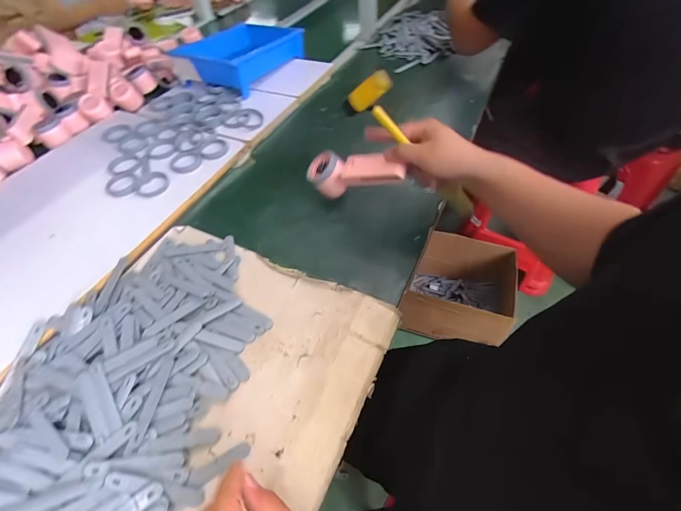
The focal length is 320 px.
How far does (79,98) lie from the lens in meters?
0.753

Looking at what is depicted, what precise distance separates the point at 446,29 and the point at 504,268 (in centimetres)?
77.8

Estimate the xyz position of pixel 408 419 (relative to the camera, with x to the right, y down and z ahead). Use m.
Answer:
(0.120, 0.289, 0.570)

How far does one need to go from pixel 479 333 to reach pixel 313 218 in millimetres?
755

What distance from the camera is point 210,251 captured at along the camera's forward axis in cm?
50.8

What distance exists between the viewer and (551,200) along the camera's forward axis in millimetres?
443

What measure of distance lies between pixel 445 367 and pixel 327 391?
27.0 cm

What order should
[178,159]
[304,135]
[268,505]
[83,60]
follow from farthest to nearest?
[83,60] > [304,135] > [178,159] > [268,505]

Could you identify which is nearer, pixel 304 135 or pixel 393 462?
pixel 393 462

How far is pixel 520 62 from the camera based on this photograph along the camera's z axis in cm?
75.9

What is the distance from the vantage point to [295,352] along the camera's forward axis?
1.352 ft

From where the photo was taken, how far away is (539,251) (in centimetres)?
46.5

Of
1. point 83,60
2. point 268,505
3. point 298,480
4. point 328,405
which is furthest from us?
point 83,60

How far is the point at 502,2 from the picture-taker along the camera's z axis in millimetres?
633

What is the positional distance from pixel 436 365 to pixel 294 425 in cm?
30.1

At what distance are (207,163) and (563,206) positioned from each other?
0.613 m

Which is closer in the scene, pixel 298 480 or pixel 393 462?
pixel 298 480

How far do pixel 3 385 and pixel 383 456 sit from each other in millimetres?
543

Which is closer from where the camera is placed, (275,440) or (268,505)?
(268,505)

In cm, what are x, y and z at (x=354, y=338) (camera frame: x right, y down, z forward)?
(1.8, 10.7, 41.6)

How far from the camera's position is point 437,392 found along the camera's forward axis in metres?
0.567

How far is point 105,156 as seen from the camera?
666mm

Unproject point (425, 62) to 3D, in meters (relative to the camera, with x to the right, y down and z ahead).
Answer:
(0.227, -0.516, 0.866)
